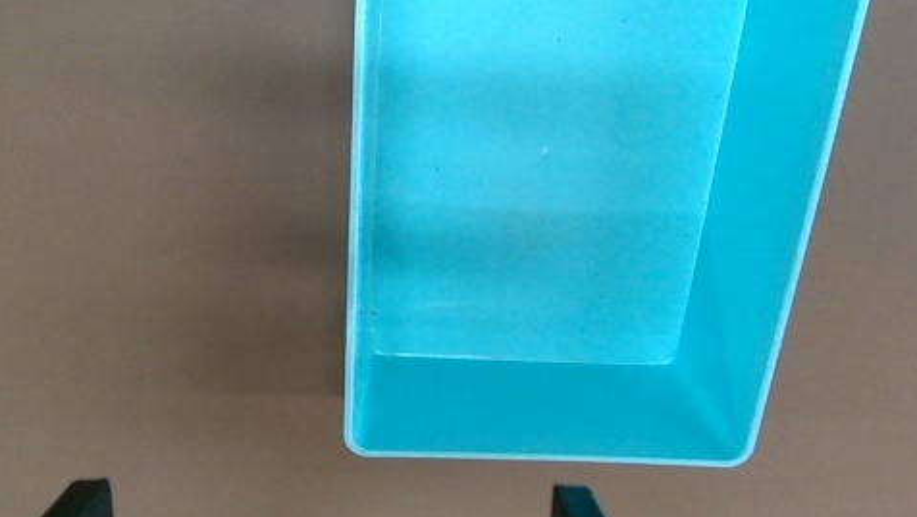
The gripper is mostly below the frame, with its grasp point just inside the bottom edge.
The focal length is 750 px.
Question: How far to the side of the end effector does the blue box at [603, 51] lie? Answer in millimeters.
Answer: Roughly 145 mm to the right.

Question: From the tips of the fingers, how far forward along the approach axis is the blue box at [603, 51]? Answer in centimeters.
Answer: Still 30.6 cm.

